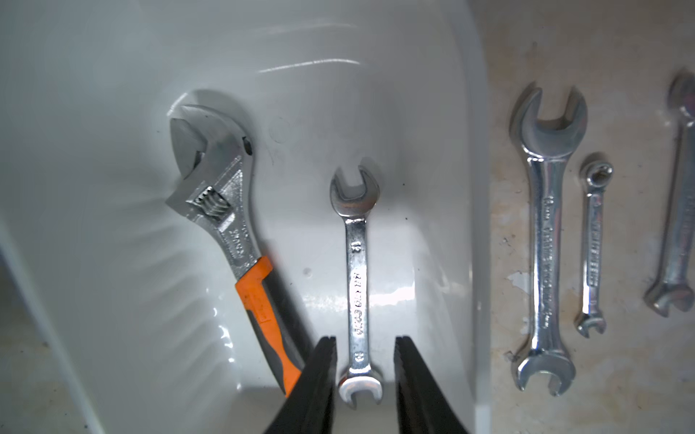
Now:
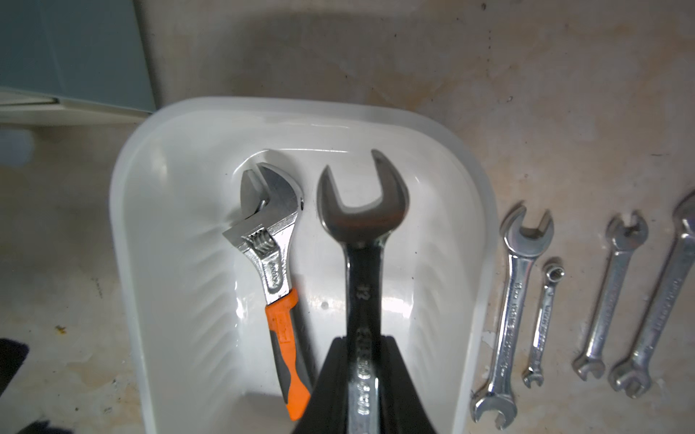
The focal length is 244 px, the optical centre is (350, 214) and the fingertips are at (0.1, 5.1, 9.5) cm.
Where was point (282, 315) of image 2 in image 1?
[255, 289]
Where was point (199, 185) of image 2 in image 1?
[120, 145]
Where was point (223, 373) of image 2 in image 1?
[208, 367]
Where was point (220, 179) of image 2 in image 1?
[148, 136]
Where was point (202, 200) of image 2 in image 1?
[127, 163]
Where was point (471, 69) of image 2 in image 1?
out of view
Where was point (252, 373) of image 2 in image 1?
[245, 365]
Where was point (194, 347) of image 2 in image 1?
[152, 338]
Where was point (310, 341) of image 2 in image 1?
[298, 317]
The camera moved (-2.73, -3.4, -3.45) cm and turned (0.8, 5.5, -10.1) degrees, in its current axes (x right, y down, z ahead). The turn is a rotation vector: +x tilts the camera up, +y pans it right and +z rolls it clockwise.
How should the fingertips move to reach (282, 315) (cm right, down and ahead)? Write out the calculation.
In image 1: (255, 289)
Lens distortion: small
Without the rotation = (255, 289) rotated by (-0.8, -5.5, 10.1) degrees = (214, 275)
Shift in x = 214 - 282 = -68 px
Pixels from centre = 214 - 350 = -136 px
Depth = (focal length × move right - pixels from centre × move ahead) / shift = (244 × (-2.73) - (-136) × (-3.45)) / (-68) = (-666.12 - 469.2) / (-68) = -1135.32 / (-68) = 16.7 cm
Right of the camera ≈ -4.7 cm
Down from the camera ≈ 6.5 cm
From the fingertips = (right, down, depth) - fingertips = (-4.7, 6.5, 16.7) - (0.1, 5.1, 9.5) = (-4.8, 1.4, 7.2) cm
If I closed now, would that point be between the fingertips? no
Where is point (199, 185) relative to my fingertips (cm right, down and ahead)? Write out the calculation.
In image 1: (120, 145)
Lens distortion: small
Without the rotation = (120, 145) rotated by (-0.8, -5.5, 10.1) degrees = (90, 97)
Shift in x = 90 - 199 = -109 px
Pixels from centre = 90 - 350 = -260 px
Depth = (focal length × move right - pixels from centre × move ahead) / shift = (244 × (-2.73) - (-260) × (-3.45)) / (-109) = (-666.12 - 897) / (-109) = -1563.12 / (-109) = 14.3 cm
Right of the camera = (x - centre x) × depth / focal length = (199 - 350) × 14.3 / 244 = -8.8 cm
Down from the camera = (y - centre y) × depth / focal length = (185 - 214) × 14.3 / 244 = -1.7 cm
From the fingertips = (right, down, depth) - fingertips = (-8.8, -1.7, 14.3) - (0.1, 5.1, 9.5) = (-8.9, -6.8, 4.8) cm
If I closed now, would that point be between the fingertips? no
